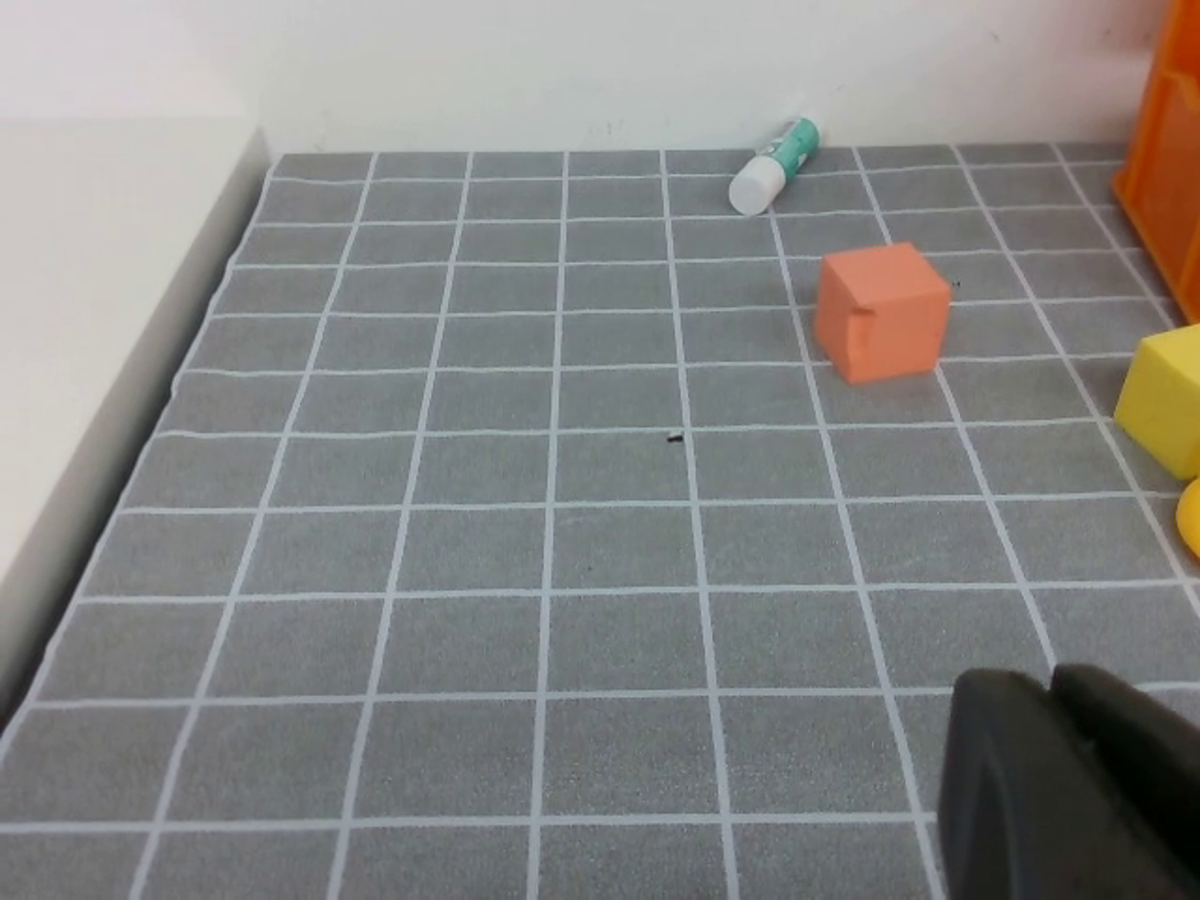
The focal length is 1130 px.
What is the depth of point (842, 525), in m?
0.376
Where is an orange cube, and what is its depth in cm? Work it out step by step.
Location: (882, 295)
Edges: (816, 322), (950, 304)
Apparent span = √((950 − 816)² + (322 − 304)²) = 135 px
Physical span ≈ 5.1 cm
Distance from the camera = focal length × physical span / apparent span = 1130 × 5.1 / 135 = 42.7 cm
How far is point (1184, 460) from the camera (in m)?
0.385
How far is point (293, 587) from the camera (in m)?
0.359
